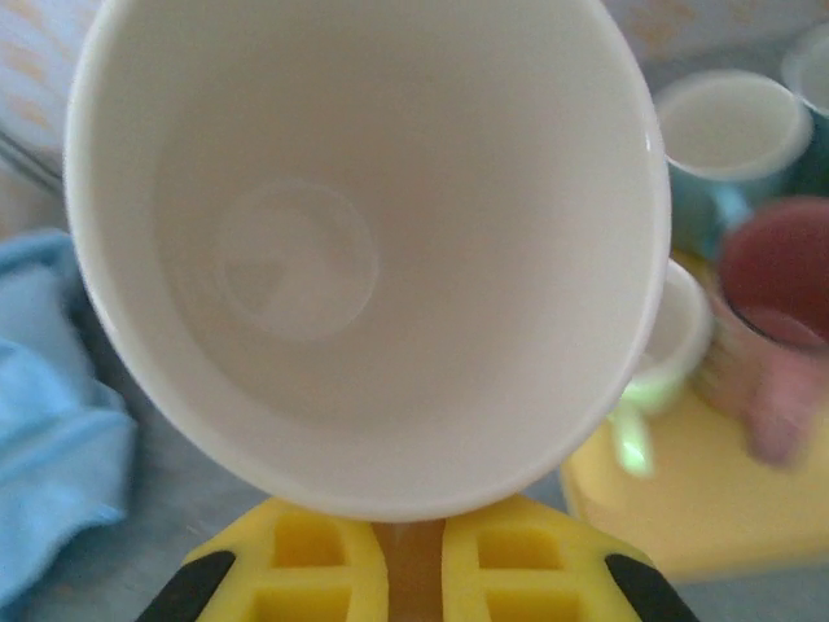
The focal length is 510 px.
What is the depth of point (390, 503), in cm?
6.3
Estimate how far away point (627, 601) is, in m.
0.054
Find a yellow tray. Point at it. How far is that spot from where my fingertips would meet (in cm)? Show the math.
Where the fingertips would meet: at (421, 497), depth ≈ 9.3 cm
Yellow tray: at (718, 512), depth ≈ 29.8 cm
Forward = object depth - fingertip depth = 29.8 - 9.3 = 20.5 cm
Right of the fingertips ≈ 17.7 cm
Down from the fingertips ≈ 8.7 cm
Straight-line distance = √(forward² + right² + down²) = √(20.5² + 17.7² + 8.7²) = 28.4 cm
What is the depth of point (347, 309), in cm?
12.4
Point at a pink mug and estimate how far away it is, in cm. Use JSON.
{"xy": [764, 375], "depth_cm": 24.0}
